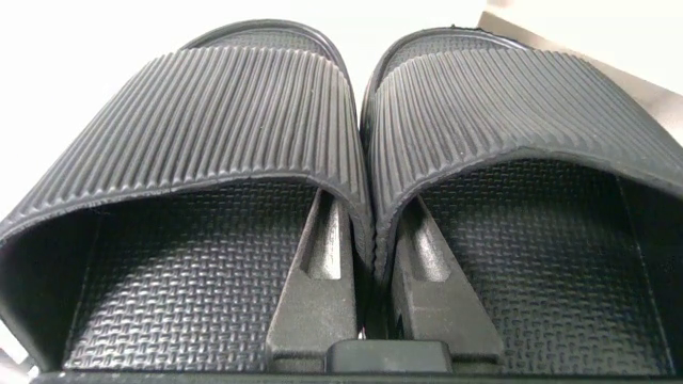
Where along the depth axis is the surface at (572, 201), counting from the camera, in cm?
It's about 12.2 centimetres away.
